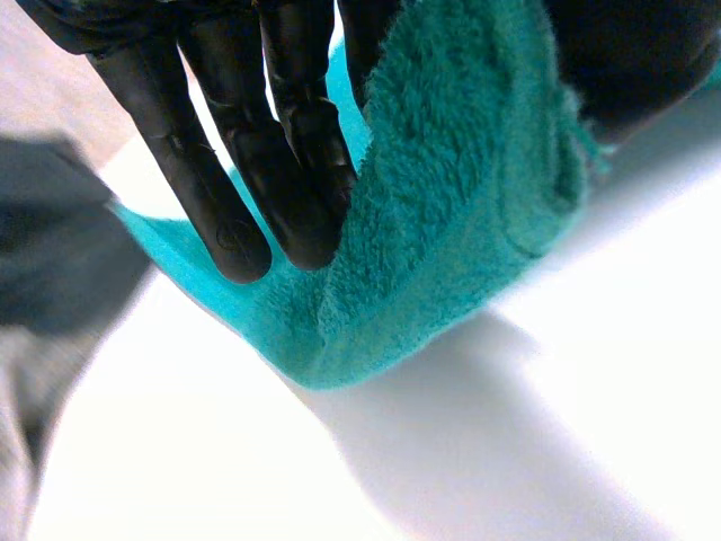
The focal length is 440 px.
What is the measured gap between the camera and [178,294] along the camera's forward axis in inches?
11.70

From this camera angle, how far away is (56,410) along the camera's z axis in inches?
10.89

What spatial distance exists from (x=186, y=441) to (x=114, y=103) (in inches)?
22.66

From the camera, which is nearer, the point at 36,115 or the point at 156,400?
the point at 156,400

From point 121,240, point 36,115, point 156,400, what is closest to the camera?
point 156,400

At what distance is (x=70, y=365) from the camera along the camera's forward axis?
0.29 metres

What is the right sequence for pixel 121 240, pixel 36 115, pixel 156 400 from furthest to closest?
pixel 36 115, pixel 121 240, pixel 156 400

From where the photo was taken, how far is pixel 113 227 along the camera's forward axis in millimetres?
328

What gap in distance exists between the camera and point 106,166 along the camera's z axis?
2.087 ft

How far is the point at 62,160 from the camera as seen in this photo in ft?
1.20

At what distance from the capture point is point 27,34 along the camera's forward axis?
54.2 centimetres

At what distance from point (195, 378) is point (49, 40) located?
1.839ft

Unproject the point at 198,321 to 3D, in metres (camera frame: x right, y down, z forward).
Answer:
(-0.100, 0.029, 0.270)

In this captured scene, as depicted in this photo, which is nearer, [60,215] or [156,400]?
[156,400]

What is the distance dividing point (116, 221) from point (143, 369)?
130mm

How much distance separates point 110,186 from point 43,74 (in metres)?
0.17

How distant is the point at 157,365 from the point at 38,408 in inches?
3.19

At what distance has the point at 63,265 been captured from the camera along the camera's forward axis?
0.928 ft

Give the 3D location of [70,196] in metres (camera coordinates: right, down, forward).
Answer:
(-0.236, -0.063, 0.355)

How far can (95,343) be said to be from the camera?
302 millimetres

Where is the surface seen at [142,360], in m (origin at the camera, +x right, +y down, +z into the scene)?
(-0.137, 0.054, 0.275)

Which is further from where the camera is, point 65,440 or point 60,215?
point 60,215
